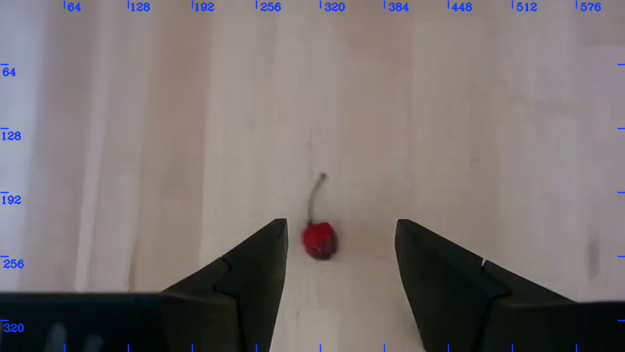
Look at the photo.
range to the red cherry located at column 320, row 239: 18.6 cm
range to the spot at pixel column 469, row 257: 7.6 cm
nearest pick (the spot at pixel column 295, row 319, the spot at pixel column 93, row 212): the spot at pixel column 295, row 319
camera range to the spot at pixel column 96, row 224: 22.7 cm
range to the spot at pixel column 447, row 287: 7.2 cm
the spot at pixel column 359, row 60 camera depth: 21.4 cm
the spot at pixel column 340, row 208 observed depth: 20.3 cm
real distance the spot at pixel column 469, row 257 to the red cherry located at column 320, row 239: 11.7 cm
